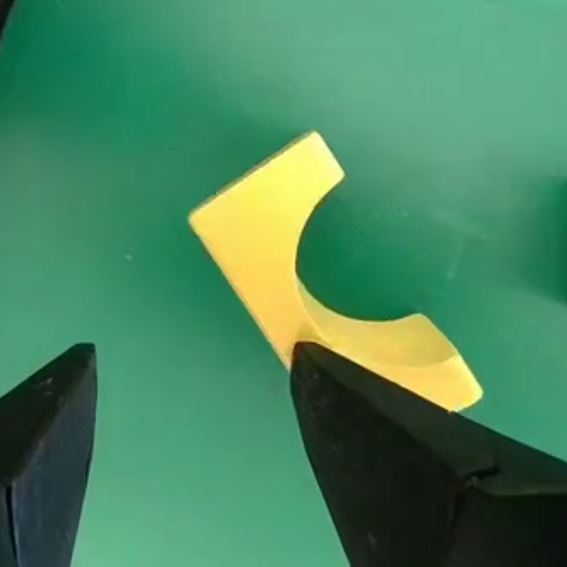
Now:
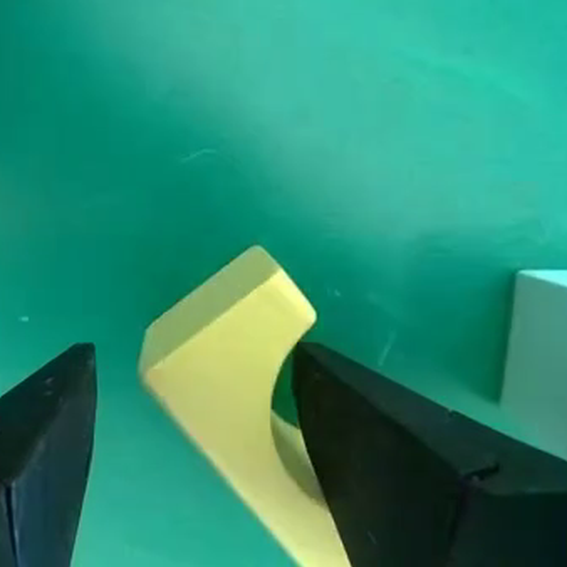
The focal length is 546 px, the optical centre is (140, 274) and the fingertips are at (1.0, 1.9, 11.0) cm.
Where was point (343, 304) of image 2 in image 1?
[411, 224]
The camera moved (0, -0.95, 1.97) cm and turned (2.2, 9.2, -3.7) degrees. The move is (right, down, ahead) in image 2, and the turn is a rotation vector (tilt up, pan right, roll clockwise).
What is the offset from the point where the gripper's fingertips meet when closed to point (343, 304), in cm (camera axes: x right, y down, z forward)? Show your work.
In image 1: (411, 224)
Lens distortion: small
Corrected for the turn = (411, 224) rotated by (-2.2, -9.2, 3.7) degrees = (310, 261)
Shift in y = 261 - 304 = -43 px
Pixels from centre = 261 - 274 = -13 px
Depth = (focal length * move down - pixels from centre * move ahead) / shift = (546 * (-0.95) - (-13) * 1.97) / (-43) = (-518.7 - (-25.61)) / (-43) = -493.09 / (-43) = 11.5 cm
Right of the camera = (x - centre x) * depth / focal length = (343 - 140) * 11.5 / 546 = 4.3 cm
Down from the camera = (y - centre y) * depth / focal length = (304 - 274) * 11.5 / 546 = 0.6 cm
Offset = (right, down, depth) - fingertips = (4.3, 0.6, 11.5) - (1.0, 1.9, 11.0) = (3.3, -1.3, 0.5) cm
Between the fingers? maybe
